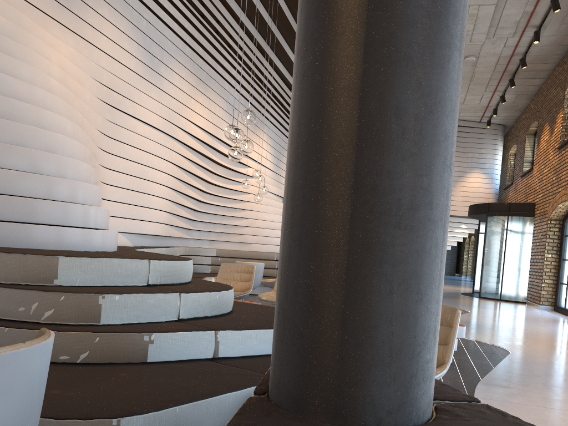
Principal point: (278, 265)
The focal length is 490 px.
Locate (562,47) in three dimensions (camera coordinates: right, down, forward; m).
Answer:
(6.58, -5.05, 11.31)

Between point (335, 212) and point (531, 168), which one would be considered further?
point (531, 168)

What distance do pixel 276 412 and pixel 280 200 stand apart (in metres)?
11.8

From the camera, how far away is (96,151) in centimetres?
520

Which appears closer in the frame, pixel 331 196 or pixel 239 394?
pixel 331 196

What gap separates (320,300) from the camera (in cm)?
98

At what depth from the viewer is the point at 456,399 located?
1.20m

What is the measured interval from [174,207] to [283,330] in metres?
6.92

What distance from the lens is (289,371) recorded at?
1029 mm

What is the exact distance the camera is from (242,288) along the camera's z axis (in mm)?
6946

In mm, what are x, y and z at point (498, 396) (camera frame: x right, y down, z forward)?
(1741, 1032, 3870)

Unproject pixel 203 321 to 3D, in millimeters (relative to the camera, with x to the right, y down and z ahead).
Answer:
(-467, 346, 3043)

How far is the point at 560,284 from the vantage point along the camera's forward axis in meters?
11.7

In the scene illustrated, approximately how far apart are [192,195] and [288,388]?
778cm

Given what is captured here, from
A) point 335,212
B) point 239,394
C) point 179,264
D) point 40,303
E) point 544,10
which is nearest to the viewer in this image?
point 335,212

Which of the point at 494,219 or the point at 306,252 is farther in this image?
the point at 494,219

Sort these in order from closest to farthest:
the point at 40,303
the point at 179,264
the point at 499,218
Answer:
the point at 40,303
the point at 179,264
the point at 499,218

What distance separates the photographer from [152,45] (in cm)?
636

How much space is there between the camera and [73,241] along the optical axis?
11.4ft

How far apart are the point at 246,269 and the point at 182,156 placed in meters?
2.13

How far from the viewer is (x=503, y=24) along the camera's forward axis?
1042 cm

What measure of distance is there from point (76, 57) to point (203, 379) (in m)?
4.08

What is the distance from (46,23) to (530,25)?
9.93m
